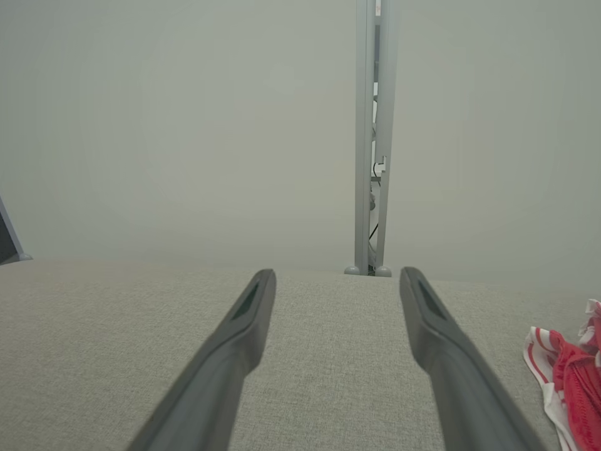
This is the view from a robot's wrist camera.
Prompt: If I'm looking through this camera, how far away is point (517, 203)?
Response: around 59.2 centimeters

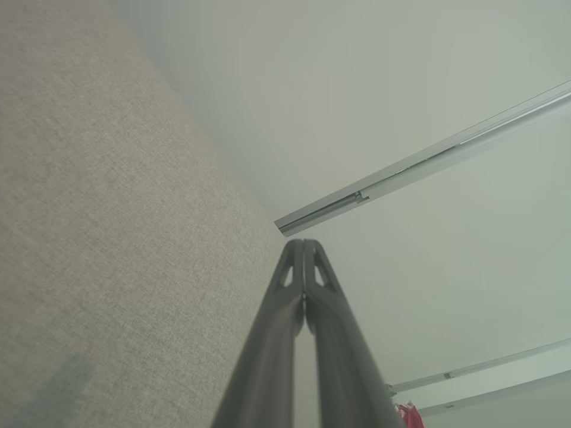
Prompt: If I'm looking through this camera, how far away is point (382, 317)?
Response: around 100.3 centimeters

